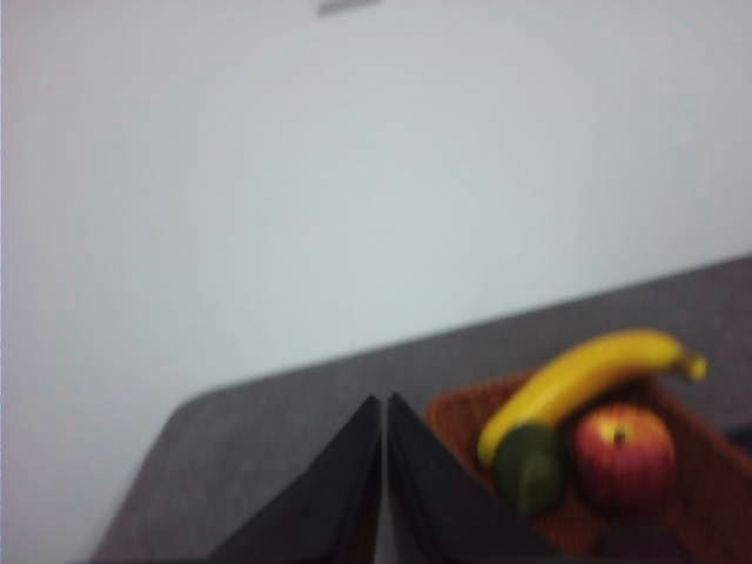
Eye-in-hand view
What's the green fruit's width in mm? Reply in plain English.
The real-world width of the green fruit is close to 51 mm.
